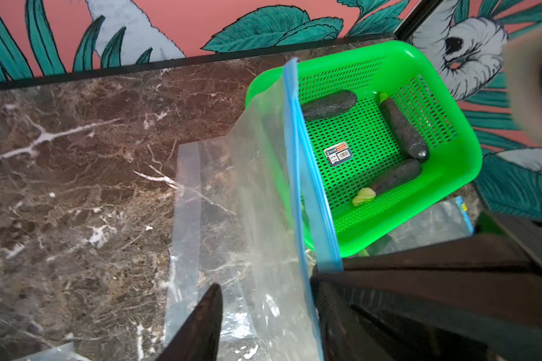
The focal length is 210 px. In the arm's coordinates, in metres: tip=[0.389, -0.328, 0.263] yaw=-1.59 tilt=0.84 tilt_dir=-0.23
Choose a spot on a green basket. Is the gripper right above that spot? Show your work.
Green basket: pixel (462, 160)
Spot straight below the gripper: (232, 267)
Offset right in the picture: about 0.388 m
Offset up in the picture: about 0.162 m
Picture right, in the arm's axes = (cos(yaw), sin(yaw)) = (cos(-1.59), sin(-1.59)) = (-0.019, -1.000)
Picture up, in the arm's axes = (-sin(yaw), cos(yaw)) = (1.000, -0.019)
Move = offset right * picture right + offset up * picture up = 0.388 * (-0.019, -1.000) + 0.162 * (1.000, -0.019) = (0.155, -0.391) m
Goal = tip + move = (0.389, -0.328) + (0.155, -0.391) = (0.544, -0.719) m
Length of the move = sqrt(0.155^2 + (-0.391)^2) = 0.421 m
Lined up (within 0.02 m)? 0.421 >= 0.02, so no
